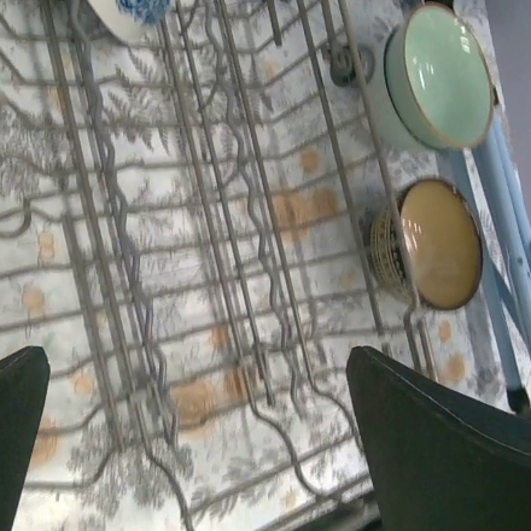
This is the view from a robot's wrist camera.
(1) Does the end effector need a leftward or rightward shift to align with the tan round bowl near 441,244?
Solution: right
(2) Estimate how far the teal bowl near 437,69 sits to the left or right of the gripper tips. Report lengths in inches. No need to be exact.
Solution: right by 8 in
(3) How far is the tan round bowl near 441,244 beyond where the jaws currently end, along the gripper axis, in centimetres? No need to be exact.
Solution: 23 cm
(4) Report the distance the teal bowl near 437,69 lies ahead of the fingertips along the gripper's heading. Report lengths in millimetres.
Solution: 353 mm
